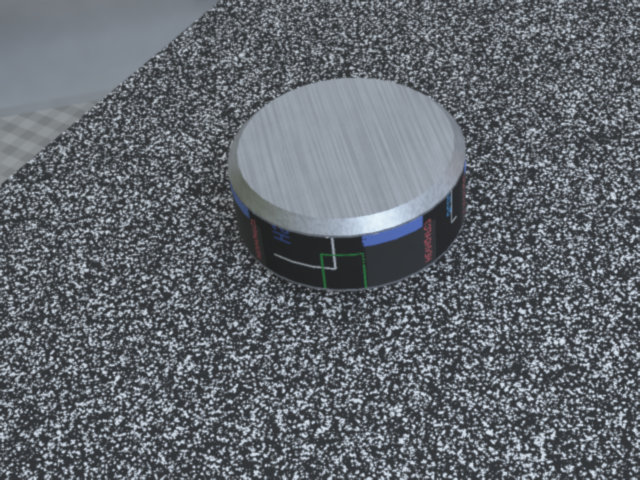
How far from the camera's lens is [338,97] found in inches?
17.37

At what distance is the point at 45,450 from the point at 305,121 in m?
0.15

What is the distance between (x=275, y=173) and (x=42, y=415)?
0.370 ft

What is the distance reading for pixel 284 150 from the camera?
1.385 ft

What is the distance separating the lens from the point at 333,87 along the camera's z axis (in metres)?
0.45

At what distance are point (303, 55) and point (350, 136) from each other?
0.355 ft

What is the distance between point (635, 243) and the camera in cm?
42.3

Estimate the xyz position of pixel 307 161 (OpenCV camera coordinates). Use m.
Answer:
(-0.004, -0.027, 0.417)

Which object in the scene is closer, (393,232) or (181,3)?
(393,232)

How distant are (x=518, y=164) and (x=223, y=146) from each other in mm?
118

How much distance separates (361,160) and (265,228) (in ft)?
0.14

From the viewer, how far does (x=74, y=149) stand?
0.49 meters

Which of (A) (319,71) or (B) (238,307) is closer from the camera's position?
(B) (238,307)

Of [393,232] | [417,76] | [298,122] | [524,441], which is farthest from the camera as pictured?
[417,76]

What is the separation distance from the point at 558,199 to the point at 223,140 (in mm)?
137

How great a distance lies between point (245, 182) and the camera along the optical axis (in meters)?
0.41

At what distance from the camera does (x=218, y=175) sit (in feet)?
1.54

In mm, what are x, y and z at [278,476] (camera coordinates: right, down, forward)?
(-13, 73, 366)

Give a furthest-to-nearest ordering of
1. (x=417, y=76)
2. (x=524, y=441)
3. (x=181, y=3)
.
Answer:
(x=181, y=3) > (x=417, y=76) > (x=524, y=441)

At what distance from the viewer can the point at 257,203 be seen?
1.333 feet

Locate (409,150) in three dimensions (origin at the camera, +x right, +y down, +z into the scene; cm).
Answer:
(3.1, -3.1, 41.6)

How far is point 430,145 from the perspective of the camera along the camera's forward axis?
417 mm

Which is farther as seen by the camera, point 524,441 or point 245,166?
point 245,166
